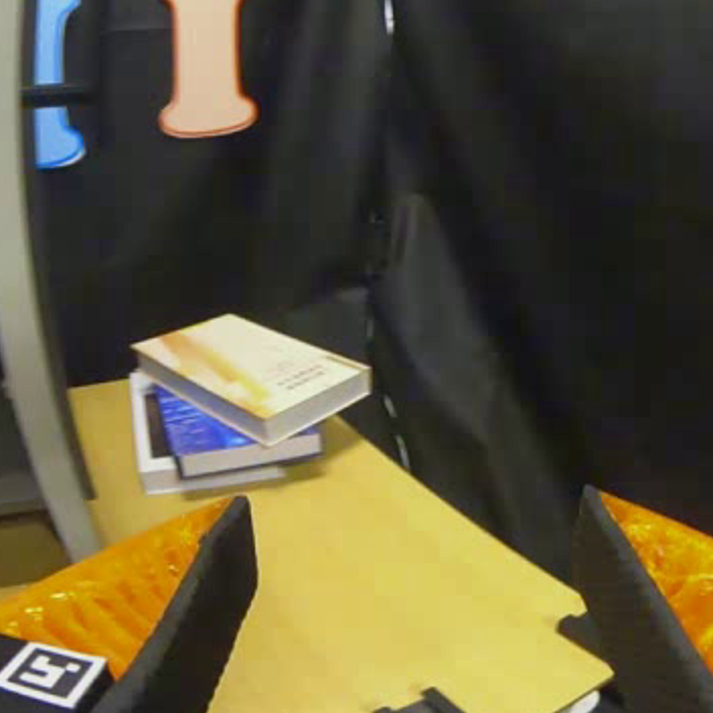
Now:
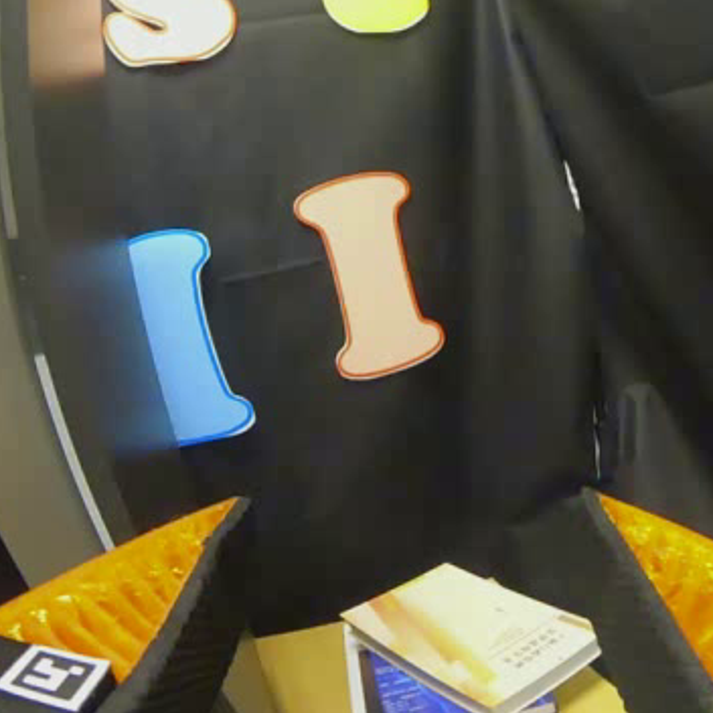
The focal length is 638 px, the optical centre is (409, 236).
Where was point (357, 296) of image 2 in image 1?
[190, 66]
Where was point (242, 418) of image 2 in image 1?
[73, 151]
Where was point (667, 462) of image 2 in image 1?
[426, 255]
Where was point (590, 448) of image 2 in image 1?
[365, 244]
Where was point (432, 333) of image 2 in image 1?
[247, 109]
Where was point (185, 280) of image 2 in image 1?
[55, 23]
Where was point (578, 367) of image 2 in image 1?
[362, 168]
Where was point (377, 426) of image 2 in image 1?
[188, 183]
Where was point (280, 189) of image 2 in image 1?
out of view
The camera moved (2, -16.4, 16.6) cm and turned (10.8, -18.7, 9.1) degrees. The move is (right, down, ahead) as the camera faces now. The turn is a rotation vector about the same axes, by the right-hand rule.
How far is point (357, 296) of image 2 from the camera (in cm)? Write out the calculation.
In image 1: (190, 66)
Lens distortion: too large to triangulate
Depth ≈ 82.8 cm
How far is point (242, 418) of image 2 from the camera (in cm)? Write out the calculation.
In image 1: (73, 151)
Lens distortion: too large to triangulate
Depth ≈ 70.3 cm
